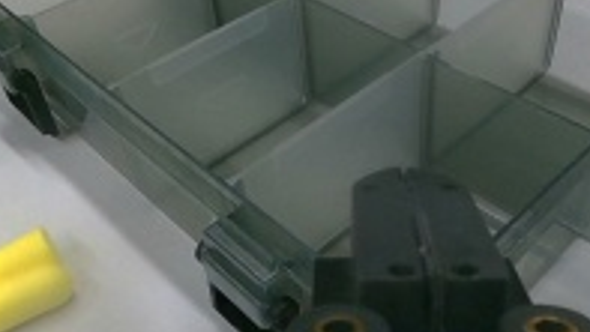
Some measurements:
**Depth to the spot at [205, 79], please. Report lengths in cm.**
18 cm

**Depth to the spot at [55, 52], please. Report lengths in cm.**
17 cm

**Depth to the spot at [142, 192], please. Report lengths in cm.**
19 cm

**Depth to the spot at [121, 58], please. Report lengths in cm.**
22 cm

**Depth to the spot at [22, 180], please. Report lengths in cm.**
20 cm

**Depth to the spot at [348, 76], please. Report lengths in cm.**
19 cm

